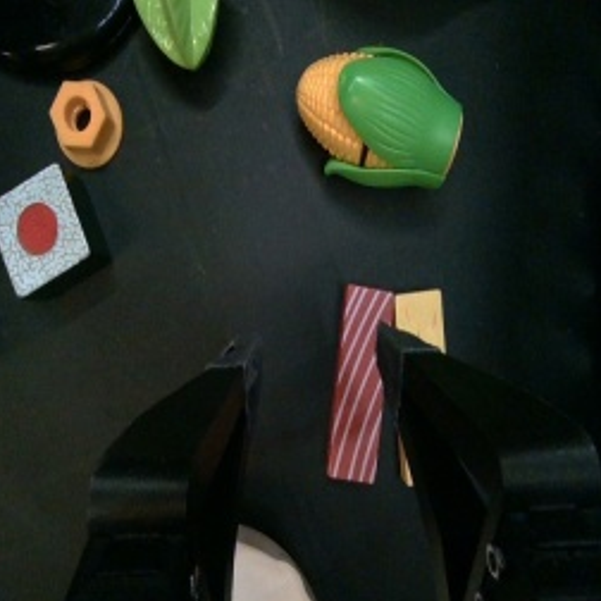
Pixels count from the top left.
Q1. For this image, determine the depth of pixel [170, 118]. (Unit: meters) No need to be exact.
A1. 0.19

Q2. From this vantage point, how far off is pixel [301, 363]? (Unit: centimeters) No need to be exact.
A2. 19

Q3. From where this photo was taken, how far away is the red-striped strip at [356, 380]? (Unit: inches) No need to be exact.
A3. 7

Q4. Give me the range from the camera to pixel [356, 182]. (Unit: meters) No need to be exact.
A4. 0.20

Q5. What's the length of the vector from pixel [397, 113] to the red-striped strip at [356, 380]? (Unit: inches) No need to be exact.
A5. 4

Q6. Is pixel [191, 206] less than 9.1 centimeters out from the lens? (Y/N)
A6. N

